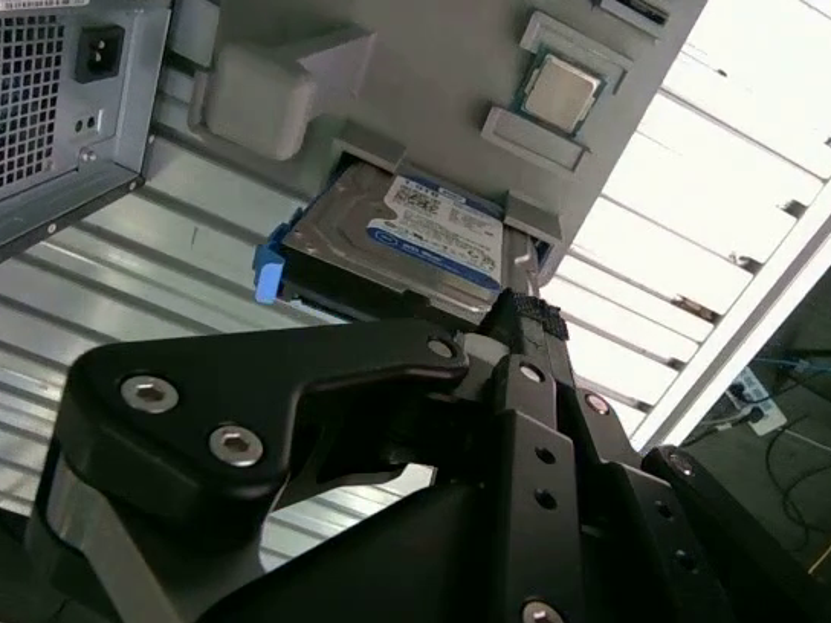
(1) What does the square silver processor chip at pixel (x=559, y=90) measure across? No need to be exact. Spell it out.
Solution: four centimetres
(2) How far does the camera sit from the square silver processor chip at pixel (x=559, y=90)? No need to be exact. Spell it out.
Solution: thirty-one centimetres
